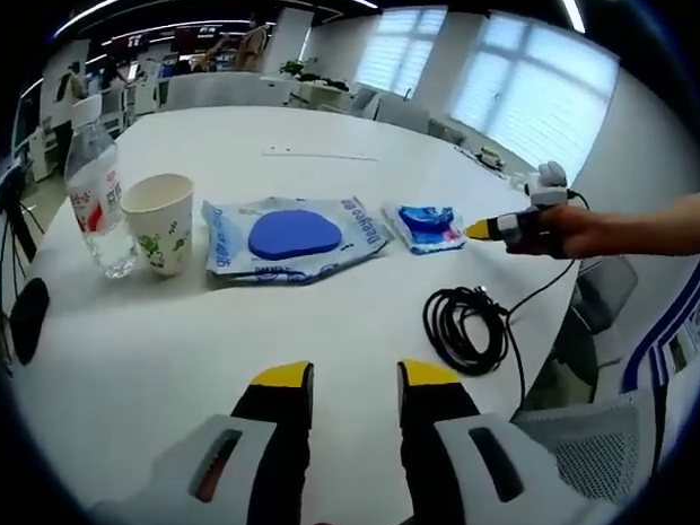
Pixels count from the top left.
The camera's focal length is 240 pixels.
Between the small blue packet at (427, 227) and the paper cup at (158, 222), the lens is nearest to the paper cup.
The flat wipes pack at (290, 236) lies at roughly 25 centimetres from the camera.
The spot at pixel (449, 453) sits 5 centimetres from the camera.
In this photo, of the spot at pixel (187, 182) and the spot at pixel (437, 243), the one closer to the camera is the spot at pixel (187, 182).
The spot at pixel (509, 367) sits 21 centimetres from the camera.
